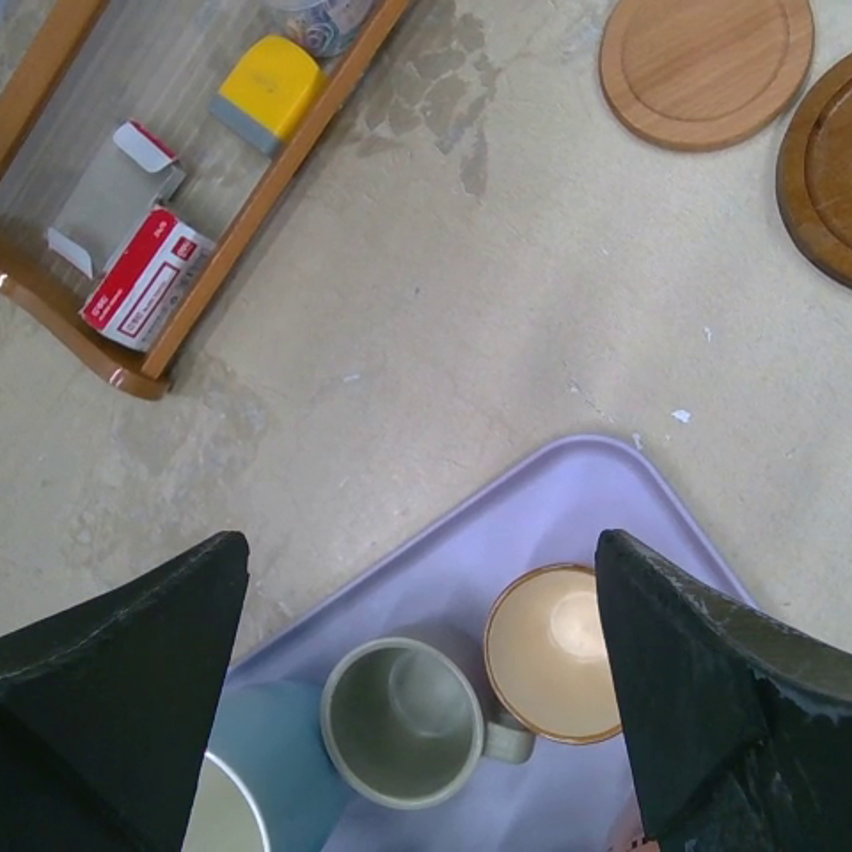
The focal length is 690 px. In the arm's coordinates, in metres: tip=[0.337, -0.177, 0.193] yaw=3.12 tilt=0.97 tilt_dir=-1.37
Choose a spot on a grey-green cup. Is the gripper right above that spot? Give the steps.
Grey-green cup: pixel (400, 721)
Where the gripper would land: (552, 526)
Error right in the picture ≈ -0.069 m
Error up in the picture ≈ -0.089 m
Picture right, in the arm's axes = (cos(yaw), sin(yaw)) = (cos(3.12), sin(3.12)) = (-1.000, 0.022)
Picture up, in the arm's axes = (-sin(yaw), cos(yaw)) = (-0.022, -1.000)
Move = error right × picture right + error up × picture up = -0.069 × (-1.000, 0.022) + (-0.089) × (-0.022, -1.000) = (0.071, 0.087) m
Target = tip + move = (0.337, -0.177) + (0.071, 0.087) = (0.408, -0.090) m
Distance to move = √(0.071² + 0.087²) = 0.112 m
Lined up (within 0.02 m)? 0.112 ≥ 0.02, so no
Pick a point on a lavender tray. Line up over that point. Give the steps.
Lavender tray: pixel (591, 499)
Where the gripper would land: (552, 526)
Error right in the picture ≈ 0.018 m
Error up in the picture ≈ 0.011 m
Picture right, in the arm's axes = (cos(yaw), sin(yaw)) = (cos(3.12), sin(3.12)) = (-1.000, 0.022)
Picture up, in the arm's axes = (-sin(yaw), cos(yaw)) = (-0.022, -1.000)
Move = error right × picture right + error up × picture up = 0.018 × (-1.000, 0.022) + 0.011 × (-0.022, -1.000) = (-0.018, -0.011) m
Target = tip + move = (0.337, -0.177) + (-0.018, -0.011) = (0.319, -0.188) m
Distance to move = √((-0.018)² + (-0.011)²) = 0.021 m
Lined up before the move (within 0.02 m)? 0.021 ≥ 0.02, so no
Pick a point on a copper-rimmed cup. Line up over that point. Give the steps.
Copper-rimmed cup: pixel (556, 652)
Where the gripper would land: (552, 526)
Error right in the picture ≈ 0.003 m
Error up in the picture ≈ -0.052 m
Picture right, in the arm's axes = (cos(yaw), sin(yaw)) = (cos(3.12), sin(3.12)) = (-1.000, 0.022)
Picture up, in the arm's axes = (-sin(yaw), cos(yaw)) = (-0.022, -1.000)
Move = error right × picture right + error up × picture up = 0.003 × (-1.000, 0.022) + (-0.052) × (-0.022, -1.000) = (-0.002, 0.052) m
Target = tip + move = (0.337, -0.177) + (-0.002, 0.052) = (0.335, -0.125) m
Distance to move = √((-0.002)² + 0.052²) = 0.052 m
Lined up before the move (within 0.02 m)? 0.052 ≥ 0.02, so no
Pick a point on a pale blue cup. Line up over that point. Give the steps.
Pale blue cup: pixel (238, 801)
Where the gripper would land: (552, 526)
Error right in the picture ≈ -0.089 m
Error up in the picture ≈ -0.090 m
Picture right, in the arm's axes = (cos(yaw), sin(yaw)) = (cos(3.12), sin(3.12)) = (-1.000, 0.022)
Picture up, in the arm's axes = (-sin(yaw), cos(yaw)) = (-0.022, -1.000)
Move = error right × picture right + error up × picture up = -0.089 × (-1.000, 0.022) + (-0.090) × (-0.022, -1.000) = (0.091, 0.088) m
Target = tip + move = (0.337, -0.177) + (0.091, 0.088) = (0.428, -0.089) m
Distance to move = √(0.091² + 0.088²) = 0.127 m
Lined up before the move (within 0.02 m)? 0.127 ≥ 0.02, so no
